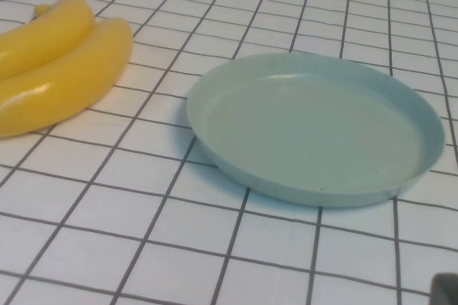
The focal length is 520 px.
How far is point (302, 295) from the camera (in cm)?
28.9
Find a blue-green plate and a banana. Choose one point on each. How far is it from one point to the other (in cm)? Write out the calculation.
Blue-green plate: pixel (310, 129), depth ~ 40.7 cm
Banana: pixel (46, 94), depth ~ 36.0 cm
Gap in the image plane ~ 18.5 cm
Depth gap = 40.7 - 36.0 = 4.7 cm
Total distance = sqrt(gap in the image plane**2 + depth gap**2) = sqrt(18.5**2 + 4.7**2) = 19.1 cm
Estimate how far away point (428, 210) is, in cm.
35.5
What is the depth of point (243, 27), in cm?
54.4
